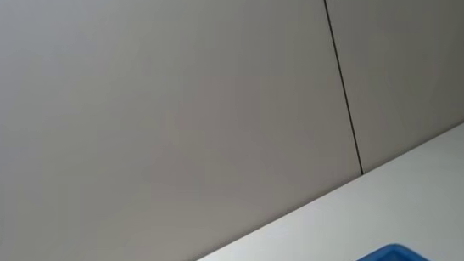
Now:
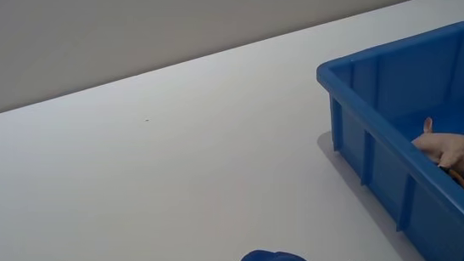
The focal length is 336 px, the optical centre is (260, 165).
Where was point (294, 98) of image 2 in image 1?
out of view
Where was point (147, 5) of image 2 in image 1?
[111, 247]
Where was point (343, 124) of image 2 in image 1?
out of view
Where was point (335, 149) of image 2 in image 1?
out of view
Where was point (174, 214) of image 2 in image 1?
out of view
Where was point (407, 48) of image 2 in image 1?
out of view
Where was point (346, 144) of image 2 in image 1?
out of view
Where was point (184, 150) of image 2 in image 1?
out of view
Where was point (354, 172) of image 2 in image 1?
out of view
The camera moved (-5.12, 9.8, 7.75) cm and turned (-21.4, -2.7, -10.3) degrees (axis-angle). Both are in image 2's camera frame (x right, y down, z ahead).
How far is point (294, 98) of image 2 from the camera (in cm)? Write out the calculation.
In image 1: out of view, so can't triangulate
Depth ≈ 35.0 cm
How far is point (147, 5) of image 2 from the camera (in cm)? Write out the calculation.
In image 1: (111, 247)
Lens distortion: small
Corrected for the turn = (111, 247) rotated by (21.4, 2.7, 10.3) degrees = (130, 94)
Disparity in y = 94 - 5 = 89 px
Pixels from centre = 94 - 165 = -71 px
Depth = (focal length · move down - pixels from centre · move ahead) / disparity = (336 · 9.8 - (-71) · 7.75) / 89 = (3292.8 - (-550.25)) / 89 = 3843.05 / 89 = 43.2 cm
